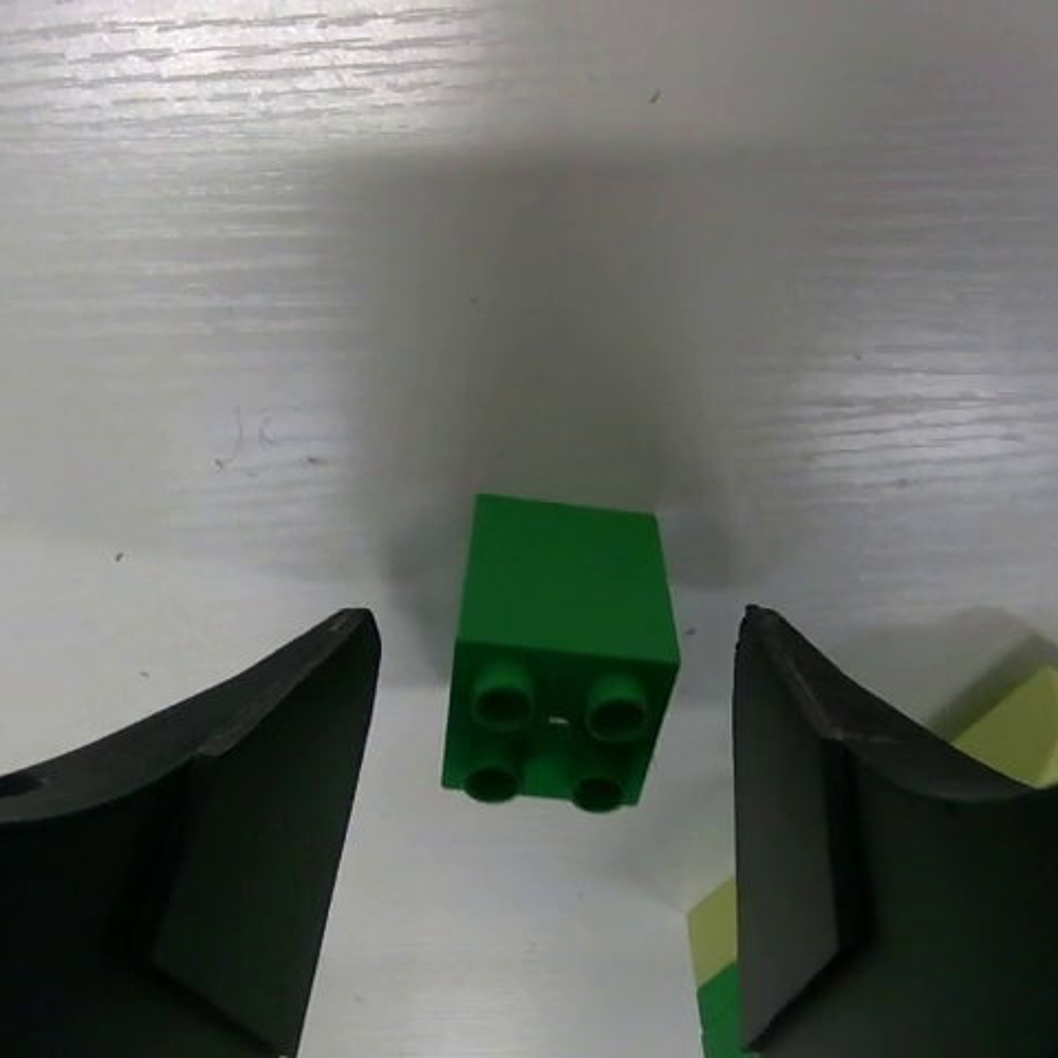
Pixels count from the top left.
> What's the green lego located at [569, 644]'s width?
3.1 cm
> I'm curious how long the green lego located at [569, 644] is.
4.8 cm
> Find the depth of the green lego located at [569, 644].
12.2 cm
